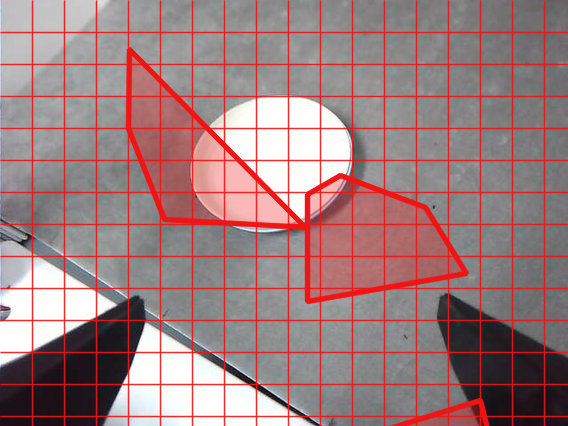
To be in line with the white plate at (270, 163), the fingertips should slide 2.7 cm left.
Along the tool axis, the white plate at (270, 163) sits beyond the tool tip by 40.5 cm.
